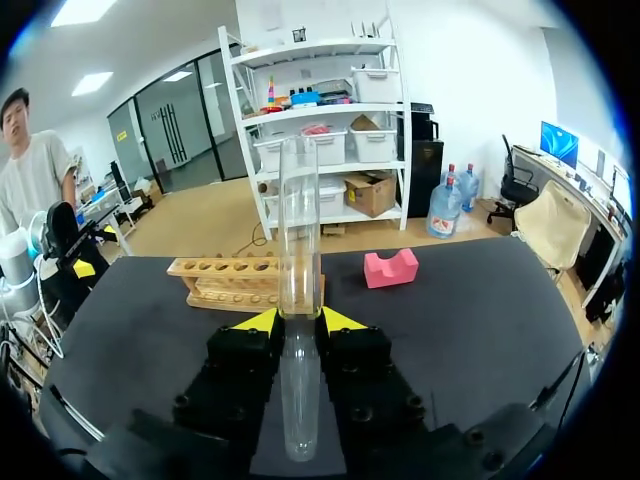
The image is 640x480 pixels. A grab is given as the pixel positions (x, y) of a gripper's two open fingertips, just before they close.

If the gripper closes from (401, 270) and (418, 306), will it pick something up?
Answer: No

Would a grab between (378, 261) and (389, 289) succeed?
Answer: Yes

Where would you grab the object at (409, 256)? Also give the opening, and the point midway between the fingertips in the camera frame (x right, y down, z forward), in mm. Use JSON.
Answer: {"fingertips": [[390, 257], [405, 288]], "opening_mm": 74, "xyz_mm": [150, 64, 322]}

